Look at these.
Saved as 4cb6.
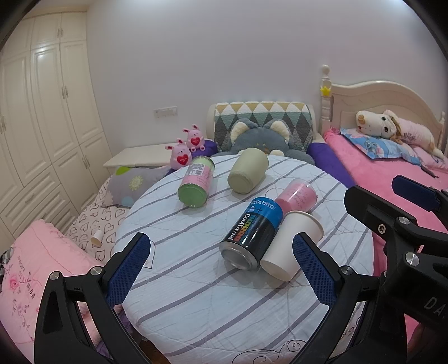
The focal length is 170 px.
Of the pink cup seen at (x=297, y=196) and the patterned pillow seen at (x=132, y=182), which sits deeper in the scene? patterned pillow
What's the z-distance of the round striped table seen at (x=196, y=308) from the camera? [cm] 18.4
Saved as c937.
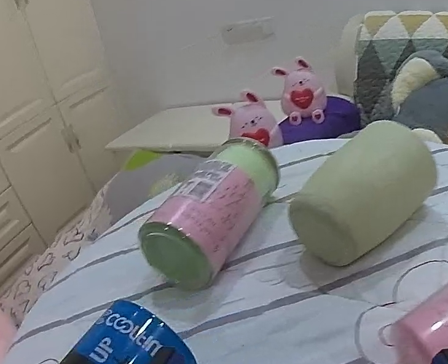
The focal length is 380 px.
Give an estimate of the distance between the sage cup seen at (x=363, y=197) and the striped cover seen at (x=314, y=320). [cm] 8.4
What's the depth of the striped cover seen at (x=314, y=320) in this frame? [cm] 21.6
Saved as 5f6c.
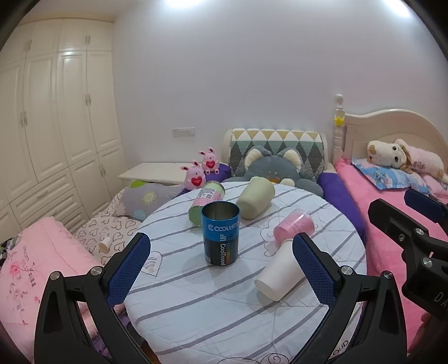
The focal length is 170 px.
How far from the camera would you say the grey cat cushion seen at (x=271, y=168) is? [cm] 95.5
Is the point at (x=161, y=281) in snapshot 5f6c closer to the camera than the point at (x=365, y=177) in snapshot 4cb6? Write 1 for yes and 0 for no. 1
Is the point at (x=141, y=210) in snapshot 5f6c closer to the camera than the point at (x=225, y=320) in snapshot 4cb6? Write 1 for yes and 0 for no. 0
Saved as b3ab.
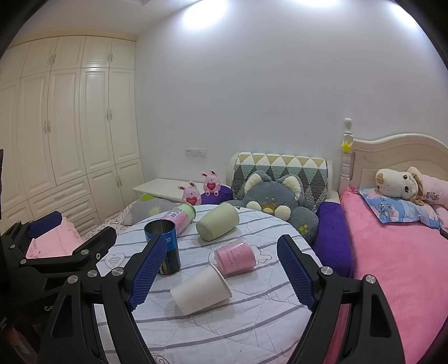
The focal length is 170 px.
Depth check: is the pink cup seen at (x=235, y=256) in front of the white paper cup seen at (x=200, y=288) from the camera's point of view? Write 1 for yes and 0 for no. 0
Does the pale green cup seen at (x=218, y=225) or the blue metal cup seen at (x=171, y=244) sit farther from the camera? pale green cup
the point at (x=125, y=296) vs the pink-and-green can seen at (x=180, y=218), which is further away pink-and-green can seen at (x=180, y=218)
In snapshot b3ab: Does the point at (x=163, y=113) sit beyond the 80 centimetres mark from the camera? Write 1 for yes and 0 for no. 1
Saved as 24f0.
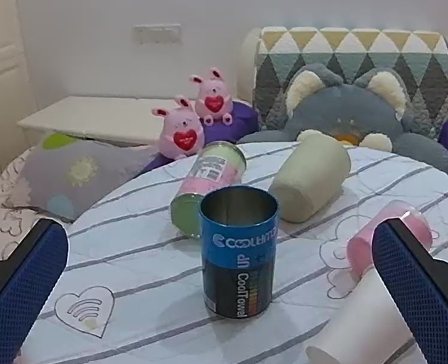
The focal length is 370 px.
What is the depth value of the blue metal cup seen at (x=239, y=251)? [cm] 27.5
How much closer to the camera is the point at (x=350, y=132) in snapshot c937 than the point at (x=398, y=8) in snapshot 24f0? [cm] 19.9
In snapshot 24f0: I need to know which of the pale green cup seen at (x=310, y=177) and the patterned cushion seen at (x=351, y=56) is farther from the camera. patterned cushion
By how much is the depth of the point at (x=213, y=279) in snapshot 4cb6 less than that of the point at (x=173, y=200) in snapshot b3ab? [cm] 112.6
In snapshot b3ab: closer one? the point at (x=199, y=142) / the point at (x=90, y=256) point at (x=90, y=256)
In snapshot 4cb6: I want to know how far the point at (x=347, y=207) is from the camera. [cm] 8.2
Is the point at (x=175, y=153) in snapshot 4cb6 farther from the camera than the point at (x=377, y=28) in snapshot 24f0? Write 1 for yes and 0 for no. 0
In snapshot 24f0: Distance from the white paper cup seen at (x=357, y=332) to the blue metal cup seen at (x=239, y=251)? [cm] 10.6
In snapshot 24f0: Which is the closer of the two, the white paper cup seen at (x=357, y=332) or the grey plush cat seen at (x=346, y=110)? white paper cup
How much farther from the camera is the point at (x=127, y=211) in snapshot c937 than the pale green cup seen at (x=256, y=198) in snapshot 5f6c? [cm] 78.7
